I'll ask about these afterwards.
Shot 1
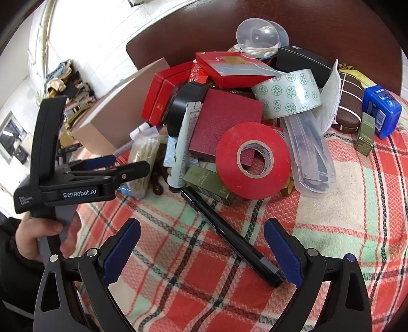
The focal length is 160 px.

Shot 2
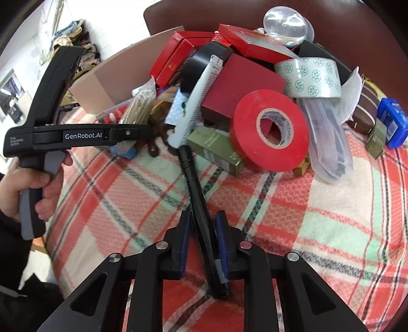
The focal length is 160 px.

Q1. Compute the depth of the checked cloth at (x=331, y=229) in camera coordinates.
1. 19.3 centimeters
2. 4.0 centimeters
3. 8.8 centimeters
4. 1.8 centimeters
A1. 3. 8.8 centimeters

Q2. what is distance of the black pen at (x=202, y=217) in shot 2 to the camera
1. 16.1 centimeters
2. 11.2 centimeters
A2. 2. 11.2 centimeters

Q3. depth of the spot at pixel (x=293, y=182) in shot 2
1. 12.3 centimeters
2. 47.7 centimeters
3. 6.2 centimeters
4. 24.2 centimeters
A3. 1. 12.3 centimeters

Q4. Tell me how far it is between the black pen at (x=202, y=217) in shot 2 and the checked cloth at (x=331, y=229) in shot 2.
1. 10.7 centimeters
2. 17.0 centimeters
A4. 1. 10.7 centimeters

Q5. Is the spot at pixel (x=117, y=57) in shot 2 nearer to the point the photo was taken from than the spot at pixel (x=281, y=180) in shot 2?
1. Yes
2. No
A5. 2. No

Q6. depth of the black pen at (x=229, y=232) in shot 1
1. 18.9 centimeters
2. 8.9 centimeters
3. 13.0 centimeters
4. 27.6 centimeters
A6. 3. 13.0 centimeters

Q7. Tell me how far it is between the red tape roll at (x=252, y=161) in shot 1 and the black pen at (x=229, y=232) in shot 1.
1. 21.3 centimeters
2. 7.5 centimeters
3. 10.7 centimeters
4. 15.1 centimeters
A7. 2. 7.5 centimeters

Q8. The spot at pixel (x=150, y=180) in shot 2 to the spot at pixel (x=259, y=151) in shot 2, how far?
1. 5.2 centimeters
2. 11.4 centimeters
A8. 2. 11.4 centimeters

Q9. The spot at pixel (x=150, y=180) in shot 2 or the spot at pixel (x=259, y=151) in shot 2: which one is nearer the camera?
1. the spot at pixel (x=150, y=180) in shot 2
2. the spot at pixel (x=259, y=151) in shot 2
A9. 2. the spot at pixel (x=259, y=151) in shot 2

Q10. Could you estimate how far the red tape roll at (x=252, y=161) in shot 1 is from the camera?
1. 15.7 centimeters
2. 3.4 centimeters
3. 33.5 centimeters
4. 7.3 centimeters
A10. 1. 15.7 centimeters

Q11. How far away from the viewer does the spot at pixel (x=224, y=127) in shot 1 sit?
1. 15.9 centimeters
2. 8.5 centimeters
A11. 1. 15.9 centimeters

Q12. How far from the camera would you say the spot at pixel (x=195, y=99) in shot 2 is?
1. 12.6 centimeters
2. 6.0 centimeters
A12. 1. 12.6 centimeters

